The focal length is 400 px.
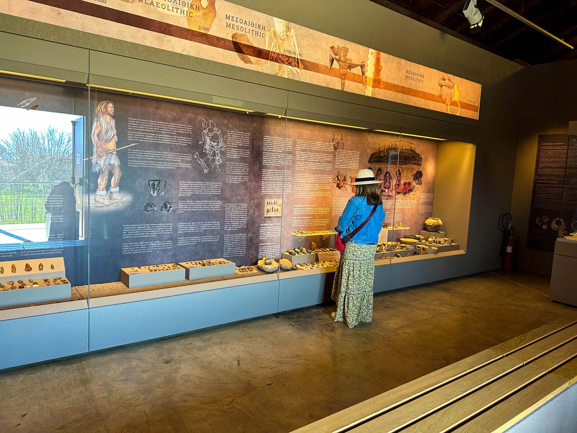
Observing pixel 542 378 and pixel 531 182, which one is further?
pixel 531 182

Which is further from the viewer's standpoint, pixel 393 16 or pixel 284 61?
pixel 393 16

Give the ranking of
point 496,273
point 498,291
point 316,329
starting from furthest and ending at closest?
point 496,273, point 498,291, point 316,329

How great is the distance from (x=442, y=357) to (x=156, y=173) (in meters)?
4.01

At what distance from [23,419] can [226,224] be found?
10.3ft

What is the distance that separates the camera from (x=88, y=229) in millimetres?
4309

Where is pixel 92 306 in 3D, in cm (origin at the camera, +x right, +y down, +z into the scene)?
(-206, 94, 421)

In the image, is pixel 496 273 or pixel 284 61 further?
pixel 496 273

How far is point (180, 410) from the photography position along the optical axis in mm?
3348

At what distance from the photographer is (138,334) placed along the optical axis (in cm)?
453

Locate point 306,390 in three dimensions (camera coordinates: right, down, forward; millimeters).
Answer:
(169, 1633, 3779)

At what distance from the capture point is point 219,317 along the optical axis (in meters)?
5.14

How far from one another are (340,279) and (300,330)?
903 mm

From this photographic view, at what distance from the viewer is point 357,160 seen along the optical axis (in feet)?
21.8

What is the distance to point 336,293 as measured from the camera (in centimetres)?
598

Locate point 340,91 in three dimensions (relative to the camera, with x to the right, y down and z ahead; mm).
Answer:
(802, -1914, 6156)

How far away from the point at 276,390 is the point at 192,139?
123 inches

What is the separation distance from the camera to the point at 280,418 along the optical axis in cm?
330

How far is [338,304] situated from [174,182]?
2.72 m

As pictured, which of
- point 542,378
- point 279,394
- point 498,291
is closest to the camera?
point 542,378

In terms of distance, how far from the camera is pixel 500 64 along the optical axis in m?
8.87

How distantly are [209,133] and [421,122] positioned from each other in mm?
4180

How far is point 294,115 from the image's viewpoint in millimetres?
5648
